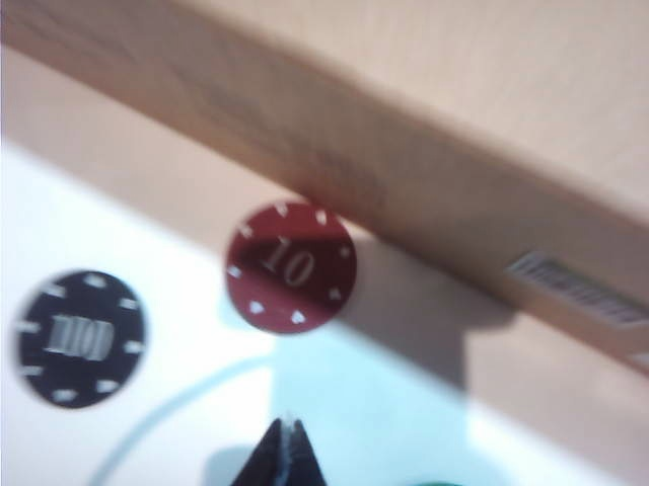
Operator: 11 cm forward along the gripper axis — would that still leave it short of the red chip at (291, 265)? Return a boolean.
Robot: False
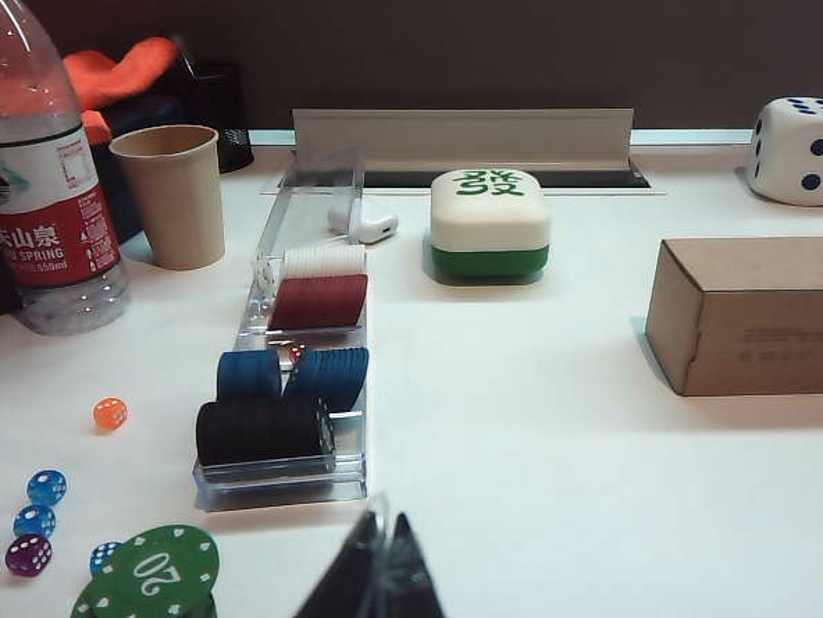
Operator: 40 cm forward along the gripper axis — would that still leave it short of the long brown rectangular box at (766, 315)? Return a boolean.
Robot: False
